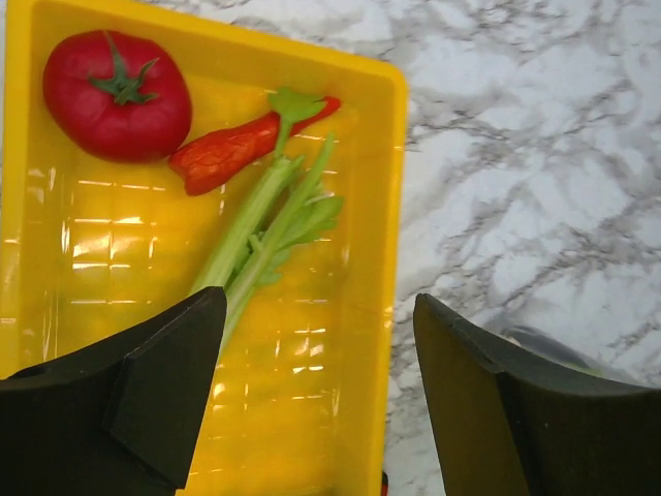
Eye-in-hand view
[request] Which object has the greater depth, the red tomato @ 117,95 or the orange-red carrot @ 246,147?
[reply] the orange-red carrot
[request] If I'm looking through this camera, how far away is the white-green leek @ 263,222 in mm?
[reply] 307 mm
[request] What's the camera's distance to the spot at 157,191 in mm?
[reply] 297 mm
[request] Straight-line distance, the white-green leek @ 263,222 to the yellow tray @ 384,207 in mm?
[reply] 92 mm
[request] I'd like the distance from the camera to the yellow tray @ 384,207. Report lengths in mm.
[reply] 308 mm
